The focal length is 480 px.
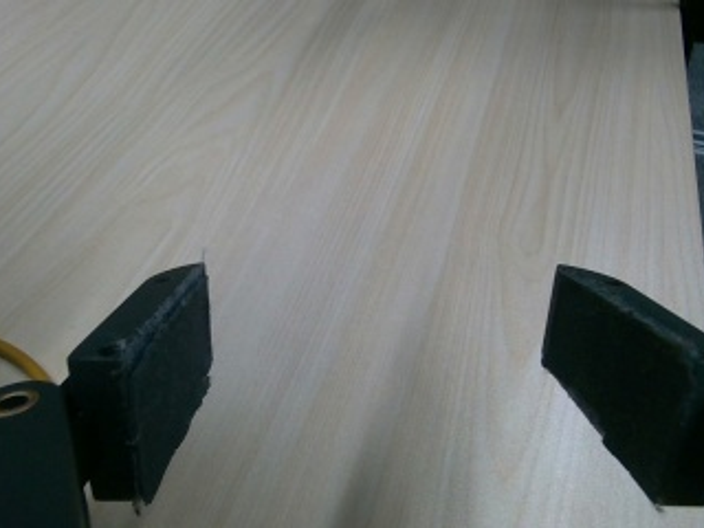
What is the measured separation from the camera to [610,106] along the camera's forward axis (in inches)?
10.59

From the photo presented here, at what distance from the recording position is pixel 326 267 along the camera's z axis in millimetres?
206

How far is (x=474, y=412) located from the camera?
0.556 ft

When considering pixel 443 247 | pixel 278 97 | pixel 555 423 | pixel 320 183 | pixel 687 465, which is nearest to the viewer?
pixel 687 465

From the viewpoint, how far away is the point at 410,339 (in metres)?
0.186

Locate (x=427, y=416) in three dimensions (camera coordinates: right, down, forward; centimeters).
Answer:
(2.7, 5.4, 16.8)

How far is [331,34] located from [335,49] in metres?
0.020

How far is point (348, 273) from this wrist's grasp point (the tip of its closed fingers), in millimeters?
91

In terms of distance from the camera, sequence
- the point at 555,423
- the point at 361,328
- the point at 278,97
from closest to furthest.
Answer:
1. the point at 555,423
2. the point at 361,328
3. the point at 278,97

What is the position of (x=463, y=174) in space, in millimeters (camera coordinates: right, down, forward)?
(55, -44, 238)

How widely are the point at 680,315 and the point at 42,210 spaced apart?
28.7cm

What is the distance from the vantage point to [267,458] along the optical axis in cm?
16.0

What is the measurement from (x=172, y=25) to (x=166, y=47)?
28 mm

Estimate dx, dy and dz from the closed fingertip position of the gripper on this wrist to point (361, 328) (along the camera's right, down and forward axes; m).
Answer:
(-0.002, 0.018, 0.075)

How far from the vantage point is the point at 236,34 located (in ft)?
1.045

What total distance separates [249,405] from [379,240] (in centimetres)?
9.0

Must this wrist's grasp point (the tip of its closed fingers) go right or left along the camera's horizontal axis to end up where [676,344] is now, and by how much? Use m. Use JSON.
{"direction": "right", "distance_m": 0.039}

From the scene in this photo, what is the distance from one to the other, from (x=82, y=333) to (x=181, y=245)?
0.179 ft

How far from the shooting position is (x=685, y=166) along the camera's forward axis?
0.242 meters

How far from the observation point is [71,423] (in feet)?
0.215

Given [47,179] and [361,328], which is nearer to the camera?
[361,328]

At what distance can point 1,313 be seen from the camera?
193 mm

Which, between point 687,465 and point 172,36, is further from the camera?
point 172,36

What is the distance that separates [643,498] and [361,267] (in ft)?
0.414

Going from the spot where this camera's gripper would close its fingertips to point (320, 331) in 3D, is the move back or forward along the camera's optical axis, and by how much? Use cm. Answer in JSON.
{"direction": "forward", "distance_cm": 7.5}

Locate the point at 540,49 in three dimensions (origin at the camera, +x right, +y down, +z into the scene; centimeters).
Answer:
(11.8, -13.5, 30.3)
